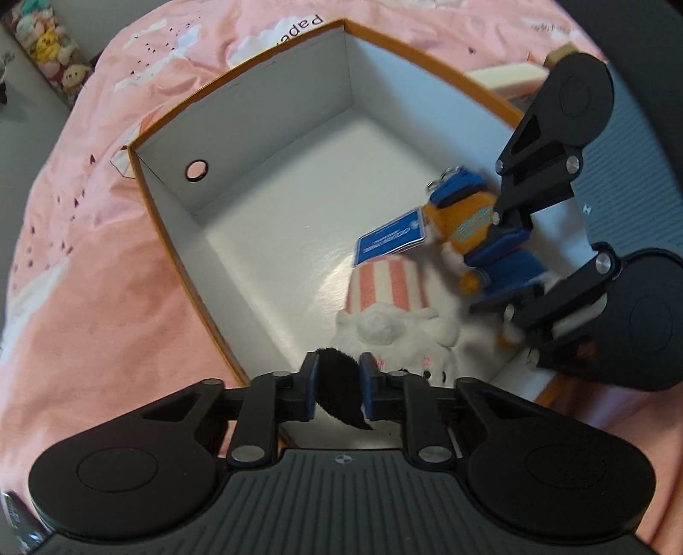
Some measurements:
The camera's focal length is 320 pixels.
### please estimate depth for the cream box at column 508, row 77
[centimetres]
29.0

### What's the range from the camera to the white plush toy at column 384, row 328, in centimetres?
15.4

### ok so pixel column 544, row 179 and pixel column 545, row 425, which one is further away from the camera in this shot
pixel column 544, row 179

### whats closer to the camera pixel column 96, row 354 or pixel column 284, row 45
pixel column 96, row 354

